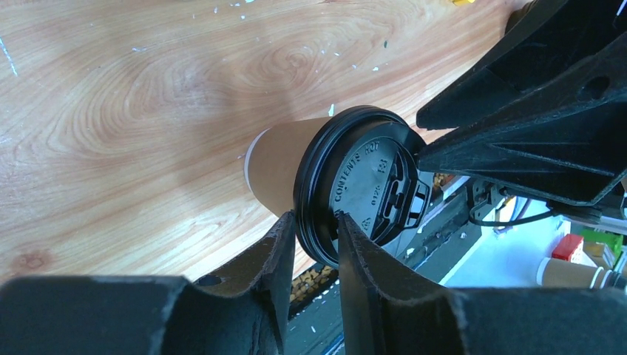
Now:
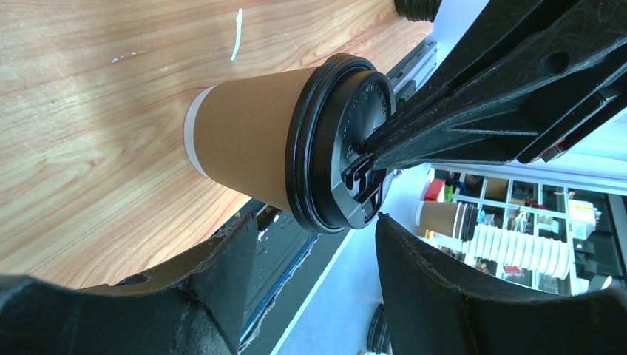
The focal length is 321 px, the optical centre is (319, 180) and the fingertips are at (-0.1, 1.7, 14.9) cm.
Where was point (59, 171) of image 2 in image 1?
[201, 229]
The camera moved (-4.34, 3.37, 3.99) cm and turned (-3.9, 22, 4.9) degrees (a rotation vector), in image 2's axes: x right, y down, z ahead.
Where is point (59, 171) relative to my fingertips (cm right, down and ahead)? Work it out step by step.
Match in image 1: (201, 229)
Lens distortion: small
Corrected for the turn = (201, 229) rotated by (3.9, -22, -4.9) degrees = (36, 235)
Shift in y = 235 − 171 = 64 px
Pixels from centre = 235 − 180 = 55 px
Depth = (focal length × move down − pixels from centre × move ahead) / shift = (321 × 3.37 − 55 × 3.99) / 64 = (1081.77 − 219.45) / 64 = 862.32 / 64 = 13.5 cm
Right of the camera ≈ -11.1 cm
Down from the camera ≈ -0.4 cm
From the fingertips = (right, down, depth) − fingertips = (-11.1, -0.4, 13.5) − (-0.1, 1.7, 14.9) = (-11.0, -2.1, -1.4) cm
Between the fingers? no
